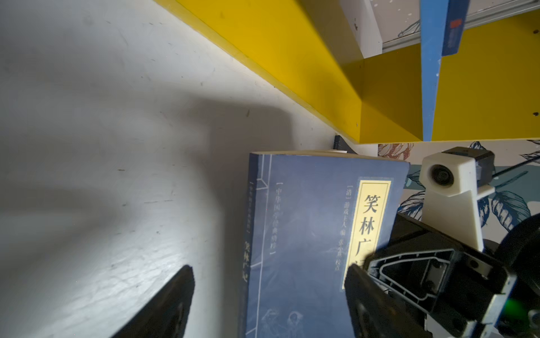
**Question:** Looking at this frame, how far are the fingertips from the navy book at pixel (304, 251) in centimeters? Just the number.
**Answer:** 4.7

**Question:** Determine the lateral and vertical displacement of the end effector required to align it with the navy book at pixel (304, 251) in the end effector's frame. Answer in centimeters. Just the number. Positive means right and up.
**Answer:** [2.6, -2.2]

